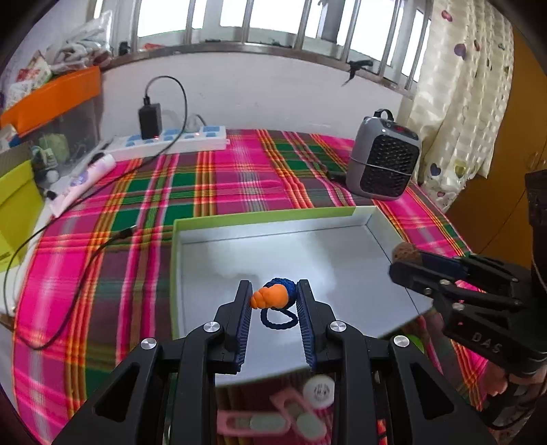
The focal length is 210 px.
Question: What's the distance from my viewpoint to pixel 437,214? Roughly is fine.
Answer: About 35cm

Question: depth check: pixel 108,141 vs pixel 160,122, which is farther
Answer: Pixel 108,141

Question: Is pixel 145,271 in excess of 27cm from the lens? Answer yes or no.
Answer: No

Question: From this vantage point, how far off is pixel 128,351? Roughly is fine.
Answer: About 12cm

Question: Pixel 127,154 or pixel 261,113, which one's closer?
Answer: Pixel 127,154

